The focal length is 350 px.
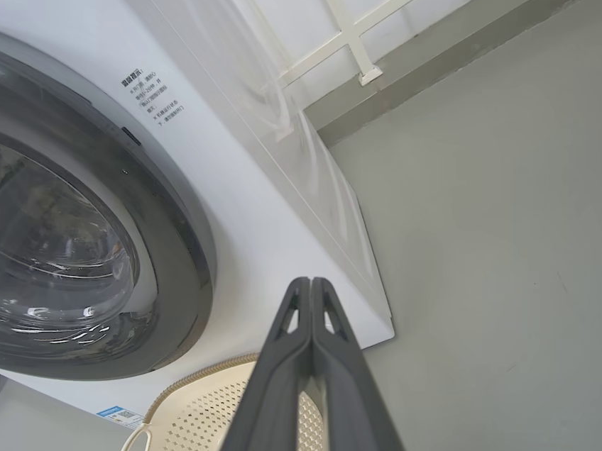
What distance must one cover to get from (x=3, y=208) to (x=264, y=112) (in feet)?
1.021

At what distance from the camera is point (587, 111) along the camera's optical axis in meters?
0.583

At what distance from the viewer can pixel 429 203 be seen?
655 mm

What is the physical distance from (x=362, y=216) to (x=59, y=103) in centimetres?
58.1

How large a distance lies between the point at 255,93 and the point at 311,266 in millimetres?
220

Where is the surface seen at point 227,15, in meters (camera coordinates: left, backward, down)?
(0.101, -0.473, -0.290)

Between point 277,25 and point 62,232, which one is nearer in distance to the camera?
point 62,232

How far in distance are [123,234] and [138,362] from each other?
0.212 m

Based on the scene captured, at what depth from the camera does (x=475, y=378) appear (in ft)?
1.350

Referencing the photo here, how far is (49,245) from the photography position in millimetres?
408

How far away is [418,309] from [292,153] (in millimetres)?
299

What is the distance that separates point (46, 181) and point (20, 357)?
27.8cm

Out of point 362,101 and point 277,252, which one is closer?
point 277,252

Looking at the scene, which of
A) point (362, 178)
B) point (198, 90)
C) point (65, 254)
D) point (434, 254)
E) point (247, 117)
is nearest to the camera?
point (198, 90)

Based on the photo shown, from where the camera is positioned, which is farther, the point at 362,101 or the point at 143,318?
the point at 362,101

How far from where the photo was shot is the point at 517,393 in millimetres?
376

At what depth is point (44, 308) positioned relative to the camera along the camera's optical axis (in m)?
0.456

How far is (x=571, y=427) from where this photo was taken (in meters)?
0.329

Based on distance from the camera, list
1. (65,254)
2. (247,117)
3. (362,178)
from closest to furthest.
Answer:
(247,117), (65,254), (362,178)

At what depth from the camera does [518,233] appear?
50.8 cm

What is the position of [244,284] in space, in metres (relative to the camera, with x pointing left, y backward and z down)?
(0.067, -0.414, 0.070)

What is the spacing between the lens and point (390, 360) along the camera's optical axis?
490 millimetres

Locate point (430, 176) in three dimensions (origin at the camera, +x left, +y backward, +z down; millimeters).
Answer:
(-266, -705, -99)
